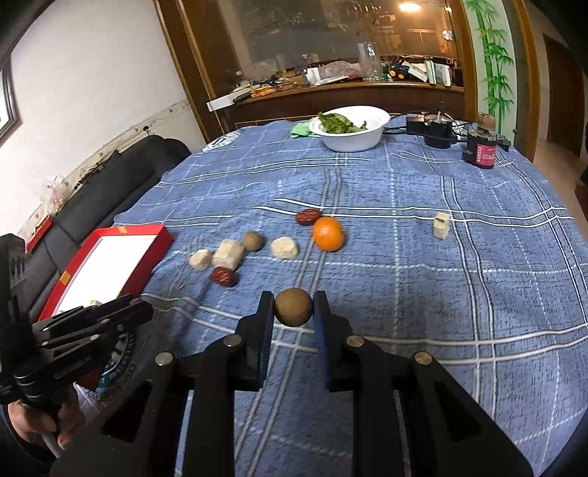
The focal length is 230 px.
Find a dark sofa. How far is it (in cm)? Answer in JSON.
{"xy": [110, 191], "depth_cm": 86.8}
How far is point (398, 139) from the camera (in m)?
0.352
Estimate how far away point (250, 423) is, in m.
0.110
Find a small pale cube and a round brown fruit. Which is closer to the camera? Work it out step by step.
Small pale cube: pixel (441, 226), depth ≈ 16.8 cm
Round brown fruit: pixel (293, 307), depth ≈ 10.3 cm
Depths: 10.3 < 16.8
Closer: round brown fruit
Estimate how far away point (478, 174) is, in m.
0.227
